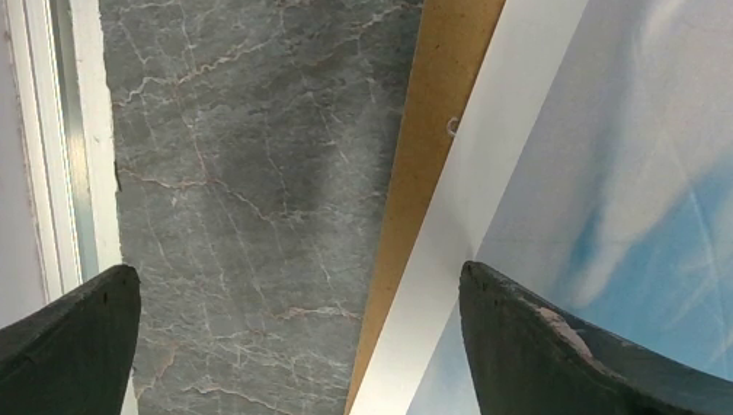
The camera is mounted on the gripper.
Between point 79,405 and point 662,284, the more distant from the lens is point 662,284.
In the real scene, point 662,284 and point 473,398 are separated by six centimetres, point to point.
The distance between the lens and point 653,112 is thirteen centimetres.
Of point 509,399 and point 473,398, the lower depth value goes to point 509,399.
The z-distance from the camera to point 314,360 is eighteen centimetres.
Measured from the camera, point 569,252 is fifteen centimetres away.
